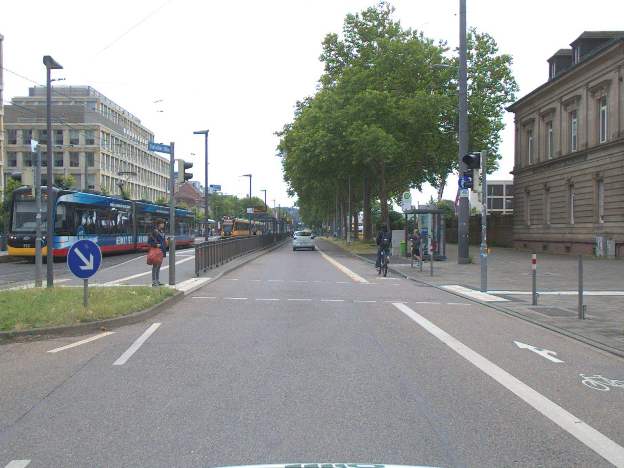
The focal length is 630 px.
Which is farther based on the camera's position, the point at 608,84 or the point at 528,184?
the point at 528,184

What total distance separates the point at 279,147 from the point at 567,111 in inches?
1020

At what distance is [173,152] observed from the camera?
52.9ft

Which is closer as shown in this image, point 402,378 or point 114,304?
point 402,378

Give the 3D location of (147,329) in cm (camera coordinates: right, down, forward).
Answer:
(-243, 134, 926)

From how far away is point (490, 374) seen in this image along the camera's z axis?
22.7ft

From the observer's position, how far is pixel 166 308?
11.6 metres

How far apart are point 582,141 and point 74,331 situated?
31.8 meters

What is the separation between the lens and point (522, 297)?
575 inches

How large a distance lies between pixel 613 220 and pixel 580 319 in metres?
22.3

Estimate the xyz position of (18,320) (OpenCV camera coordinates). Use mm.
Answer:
(-4215, 1183, 8982)

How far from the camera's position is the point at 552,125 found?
38.4 m

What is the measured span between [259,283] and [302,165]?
99.5ft

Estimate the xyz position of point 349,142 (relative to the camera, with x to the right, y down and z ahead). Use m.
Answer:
(2.78, -6.42, 46.57)

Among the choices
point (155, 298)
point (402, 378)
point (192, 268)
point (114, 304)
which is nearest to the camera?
point (402, 378)

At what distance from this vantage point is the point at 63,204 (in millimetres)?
28978

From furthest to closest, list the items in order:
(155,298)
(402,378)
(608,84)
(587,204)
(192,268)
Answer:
1. (587,204)
2. (608,84)
3. (192,268)
4. (155,298)
5. (402,378)

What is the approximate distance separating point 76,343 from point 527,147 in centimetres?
3936

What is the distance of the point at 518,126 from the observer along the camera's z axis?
44.9 m

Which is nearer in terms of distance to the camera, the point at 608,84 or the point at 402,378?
the point at 402,378

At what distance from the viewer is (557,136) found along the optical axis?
124ft

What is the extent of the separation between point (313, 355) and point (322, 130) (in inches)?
1518

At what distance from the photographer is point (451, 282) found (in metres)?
19.6
